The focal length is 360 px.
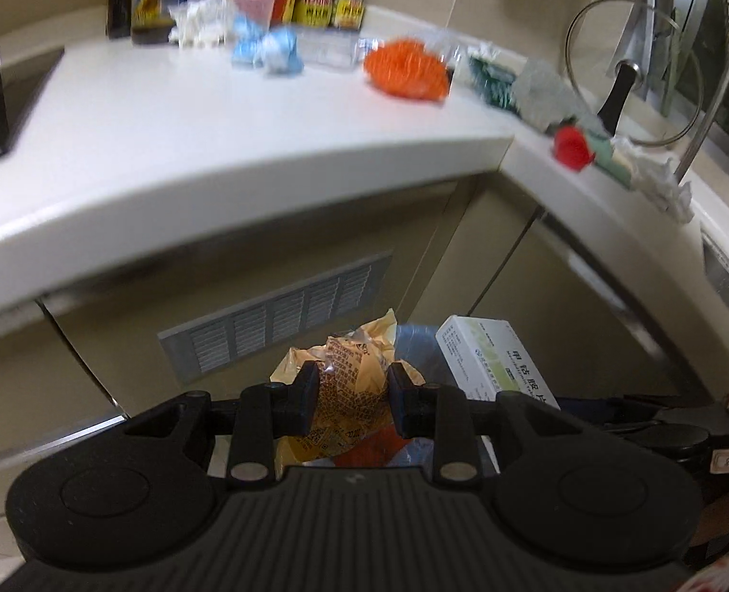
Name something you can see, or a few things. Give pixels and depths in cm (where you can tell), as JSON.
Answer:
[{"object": "white corner counter", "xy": [221, 139], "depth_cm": 16.6}, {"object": "crumpled orange snack wrapper", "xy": [352, 387], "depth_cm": 13.8}, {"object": "grey vent grille", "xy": [278, 320], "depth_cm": 31.8}, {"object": "orange scrubber", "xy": [405, 74], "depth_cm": 25.0}, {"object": "glass lid", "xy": [636, 77]}]

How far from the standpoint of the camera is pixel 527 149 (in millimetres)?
277

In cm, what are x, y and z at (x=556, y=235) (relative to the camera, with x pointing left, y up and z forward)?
(-18.7, 5.7, 30.9)

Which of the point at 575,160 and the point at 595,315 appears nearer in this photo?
the point at 575,160

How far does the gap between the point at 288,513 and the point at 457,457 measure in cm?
3.6

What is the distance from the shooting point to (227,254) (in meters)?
0.219

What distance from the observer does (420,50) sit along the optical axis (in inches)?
9.78

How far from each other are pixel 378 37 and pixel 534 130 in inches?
13.34

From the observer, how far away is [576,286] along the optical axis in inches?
12.14

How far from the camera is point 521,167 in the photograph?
28.9 centimetres

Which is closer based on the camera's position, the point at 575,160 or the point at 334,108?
the point at 334,108

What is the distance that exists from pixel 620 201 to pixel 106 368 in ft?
1.521

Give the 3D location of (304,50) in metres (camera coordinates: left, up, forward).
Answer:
(0.068, 0.285, 0.341)

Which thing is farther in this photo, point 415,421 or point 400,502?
point 415,421

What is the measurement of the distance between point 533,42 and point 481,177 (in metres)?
0.449

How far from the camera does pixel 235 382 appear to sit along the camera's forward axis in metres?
0.353

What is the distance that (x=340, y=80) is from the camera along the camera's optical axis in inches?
10.79

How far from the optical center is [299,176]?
0.598 ft
